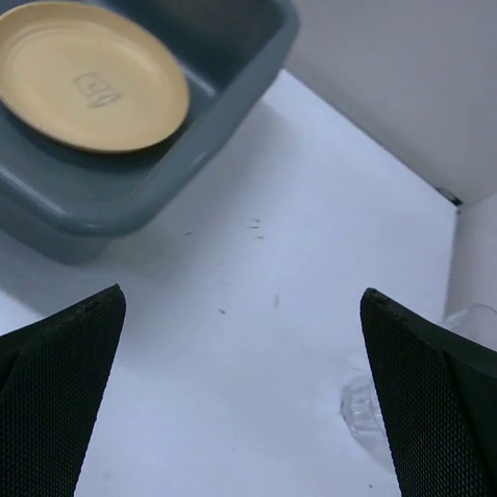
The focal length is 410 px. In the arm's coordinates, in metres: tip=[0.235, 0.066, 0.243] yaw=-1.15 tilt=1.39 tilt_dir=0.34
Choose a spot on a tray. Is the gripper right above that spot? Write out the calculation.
Tray: pixel (64, 199)
Going straight down, the gripper lands at: (126, 390)
Error right in the picture ≈ -0.073 m
Error up in the picture ≈ 0.081 m
Picture right, in the arm's axes = (cos(yaw), sin(yaw)) = (cos(-1.15), sin(-1.15)) = (0.408, -0.913)
Picture up, in the arm's axes = (-sin(yaw), cos(yaw)) = (0.913, 0.408)
Move = error right × picture right + error up × picture up = -0.073 × (0.408, -0.913) + 0.081 × (0.913, 0.408) = (0.044, 0.100) m
New position = tip + move = (0.235, 0.066) + (0.044, 0.100) = (0.279, 0.166) m
Distance to move = √(0.044² + 0.100²) = 0.109 m
Lined up (within 0.02 m)? 0.109 ≥ 0.02, so no
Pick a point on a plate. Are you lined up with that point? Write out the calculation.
Plate: pixel (77, 70)
Going straight down, the gripper lands at: (126, 390)
Error right in the picture ≈ -0.105 m
Error up in the picture ≈ 0.309 m
Picture right, in the arm's axes = (cos(yaw), sin(yaw)) = (cos(-1.15), sin(-1.15)) = (0.408, -0.913)
Picture up, in the arm's axes = (-sin(yaw), cos(yaw)) = (0.913, 0.408)
Move = error right × picture right + error up × picture up = -0.105 × (0.408, -0.913) + 0.309 × (0.913, 0.408) = (0.239, 0.222) m
New position = tip + move = (0.235, 0.066) + (0.239, 0.222) = (0.474, 0.288) m
Distance to move = √(0.239² + 0.222²) = 0.326 m
Lined up (within 0.02 m)? 0.326 ≥ 0.02, so no
